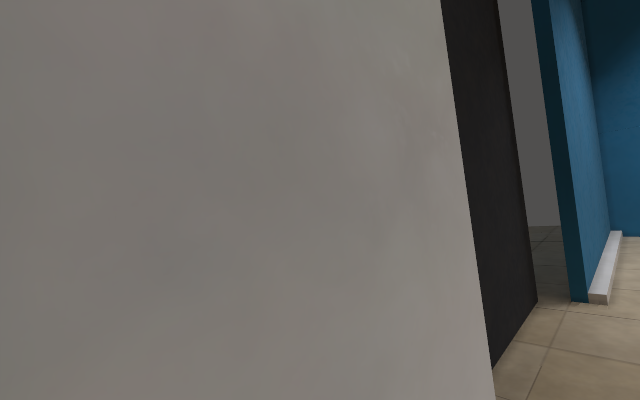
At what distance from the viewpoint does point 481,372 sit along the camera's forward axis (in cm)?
69.7

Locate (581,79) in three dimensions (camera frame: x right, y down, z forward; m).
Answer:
(2.047, -0.943, 2.537)

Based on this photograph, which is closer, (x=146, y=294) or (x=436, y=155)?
(x=146, y=294)

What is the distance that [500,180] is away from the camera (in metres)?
1.636

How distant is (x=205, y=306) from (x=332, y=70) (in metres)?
0.333

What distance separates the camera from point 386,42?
546 millimetres

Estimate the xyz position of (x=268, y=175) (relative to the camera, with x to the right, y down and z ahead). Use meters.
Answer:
(-0.056, -0.026, 0.350)

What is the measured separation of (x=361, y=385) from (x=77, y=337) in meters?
0.334

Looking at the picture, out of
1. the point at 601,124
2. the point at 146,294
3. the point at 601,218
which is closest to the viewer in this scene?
the point at 146,294

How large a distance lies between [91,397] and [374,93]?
481 millimetres

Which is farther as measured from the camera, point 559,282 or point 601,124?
point 601,124

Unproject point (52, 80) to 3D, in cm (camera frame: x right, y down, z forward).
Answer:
(-18.8, -8.4, 22.8)

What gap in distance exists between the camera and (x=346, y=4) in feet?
1.564

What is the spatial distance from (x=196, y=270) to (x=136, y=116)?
138 millimetres

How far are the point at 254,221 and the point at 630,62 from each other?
4.019m

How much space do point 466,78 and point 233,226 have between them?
4.747 ft

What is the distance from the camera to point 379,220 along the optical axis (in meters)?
0.486

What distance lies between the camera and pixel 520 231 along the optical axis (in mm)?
1802

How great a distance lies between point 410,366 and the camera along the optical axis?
509 millimetres

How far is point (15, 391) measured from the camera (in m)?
0.201

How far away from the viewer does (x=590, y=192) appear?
2.296 m

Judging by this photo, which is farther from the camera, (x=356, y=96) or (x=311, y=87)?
(x=356, y=96)

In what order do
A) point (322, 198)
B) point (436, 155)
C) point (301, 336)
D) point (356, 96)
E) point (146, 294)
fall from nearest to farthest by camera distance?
point (146, 294) → point (301, 336) → point (322, 198) → point (356, 96) → point (436, 155)
